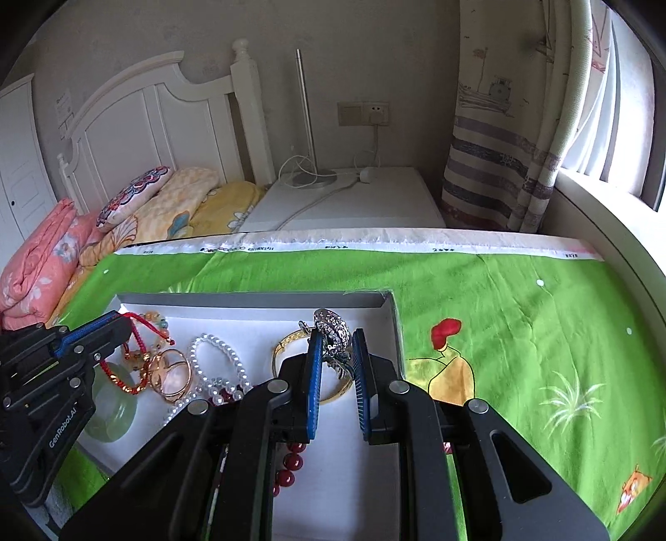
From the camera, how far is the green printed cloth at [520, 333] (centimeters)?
17.0 cm
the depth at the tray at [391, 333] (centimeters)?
16.4 cm
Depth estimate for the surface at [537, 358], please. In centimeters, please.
15.1 cm
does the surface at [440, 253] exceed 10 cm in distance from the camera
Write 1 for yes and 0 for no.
1
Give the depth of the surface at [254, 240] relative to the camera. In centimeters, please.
30.5 cm
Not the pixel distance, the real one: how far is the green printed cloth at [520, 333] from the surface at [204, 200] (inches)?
37.1 in
